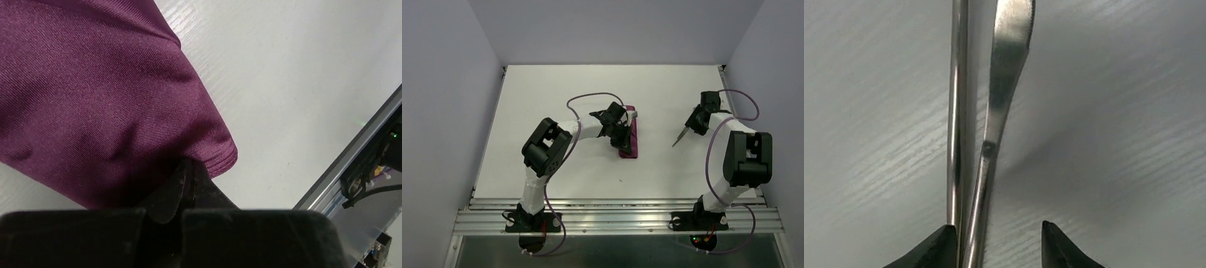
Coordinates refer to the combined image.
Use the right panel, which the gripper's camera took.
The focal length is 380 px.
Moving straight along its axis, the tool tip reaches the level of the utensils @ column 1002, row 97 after 4.7 centimetres.
